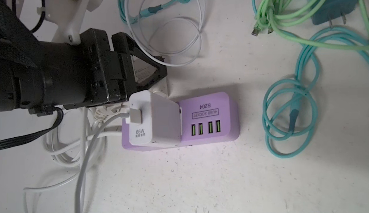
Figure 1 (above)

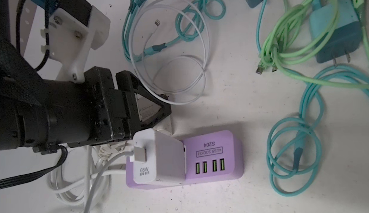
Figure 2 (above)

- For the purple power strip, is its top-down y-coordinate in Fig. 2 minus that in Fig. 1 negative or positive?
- Positive.
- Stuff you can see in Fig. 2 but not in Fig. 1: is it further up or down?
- Up.
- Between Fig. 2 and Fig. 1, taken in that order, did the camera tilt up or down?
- Down.
